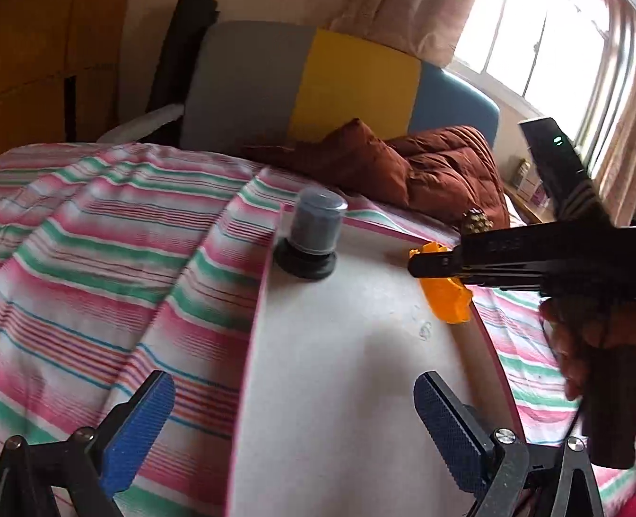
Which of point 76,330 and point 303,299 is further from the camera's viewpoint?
point 303,299

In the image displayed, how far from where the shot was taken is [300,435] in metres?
0.14

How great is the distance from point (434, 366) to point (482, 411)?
5.8cm

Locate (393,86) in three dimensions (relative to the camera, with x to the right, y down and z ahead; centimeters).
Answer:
(26.0, -57.9, 83.2)

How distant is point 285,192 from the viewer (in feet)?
1.26

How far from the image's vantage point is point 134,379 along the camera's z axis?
0.13 metres

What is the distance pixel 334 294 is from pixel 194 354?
0.405 ft

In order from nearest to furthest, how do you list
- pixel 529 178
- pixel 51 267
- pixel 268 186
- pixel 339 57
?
pixel 51 267 → pixel 268 186 → pixel 339 57 → pixel 529 178

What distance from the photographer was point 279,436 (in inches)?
5.41

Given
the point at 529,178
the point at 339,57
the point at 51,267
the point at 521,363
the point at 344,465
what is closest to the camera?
the point at 344,465

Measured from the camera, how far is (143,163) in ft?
1.18

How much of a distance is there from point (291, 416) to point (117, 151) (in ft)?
1.57

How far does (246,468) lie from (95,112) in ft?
4.50

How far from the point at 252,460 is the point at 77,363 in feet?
0.42

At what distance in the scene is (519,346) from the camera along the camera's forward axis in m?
0.28

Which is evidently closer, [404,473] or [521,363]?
[404,473]

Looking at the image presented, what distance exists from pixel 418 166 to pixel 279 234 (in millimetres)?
409

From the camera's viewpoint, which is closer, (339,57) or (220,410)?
(220,410)

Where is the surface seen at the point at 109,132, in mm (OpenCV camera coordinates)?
(-489, -324, 522)

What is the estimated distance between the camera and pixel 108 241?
0.23 m

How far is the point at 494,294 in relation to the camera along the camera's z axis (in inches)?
13.58

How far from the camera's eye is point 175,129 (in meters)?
0.86

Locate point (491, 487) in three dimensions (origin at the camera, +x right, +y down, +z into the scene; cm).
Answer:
(4.3, 5.1, 4.3)
